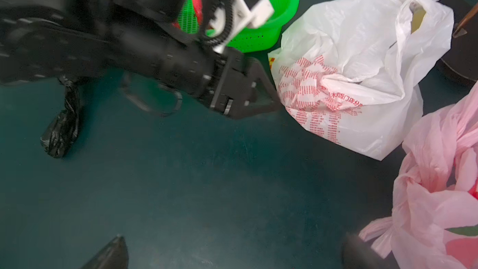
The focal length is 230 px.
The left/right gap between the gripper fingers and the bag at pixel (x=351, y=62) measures 18.9 centimeters to the right.
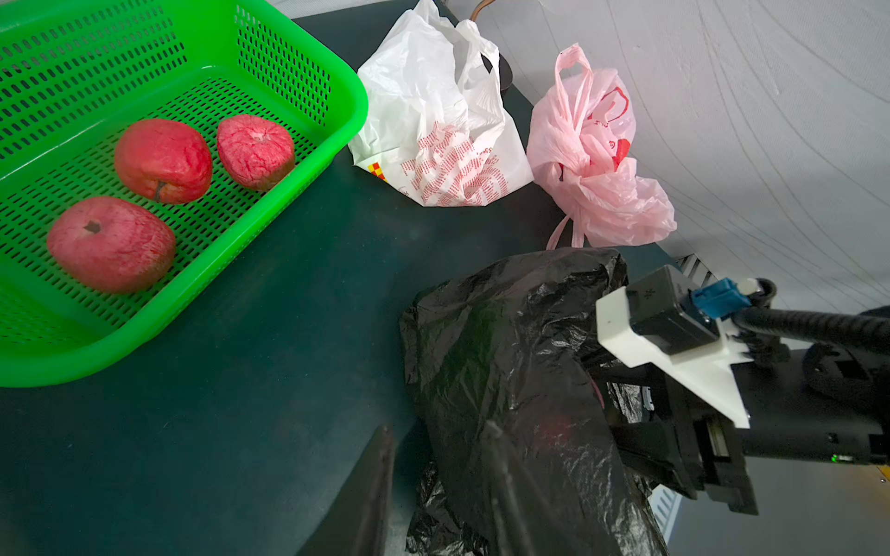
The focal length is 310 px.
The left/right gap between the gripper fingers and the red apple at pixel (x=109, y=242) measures 26.0 centimeters to the left.
